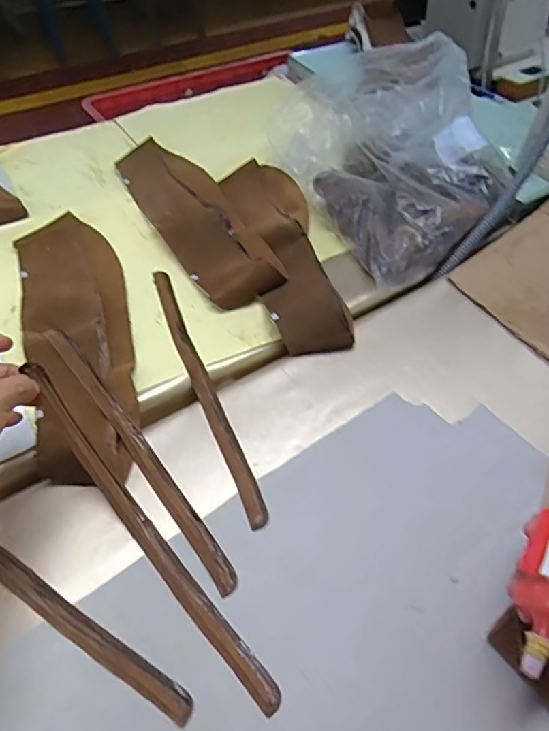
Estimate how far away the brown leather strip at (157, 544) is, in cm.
41.0
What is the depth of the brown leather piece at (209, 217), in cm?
67.4
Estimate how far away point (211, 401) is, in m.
0.53
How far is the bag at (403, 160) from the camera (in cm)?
70.1
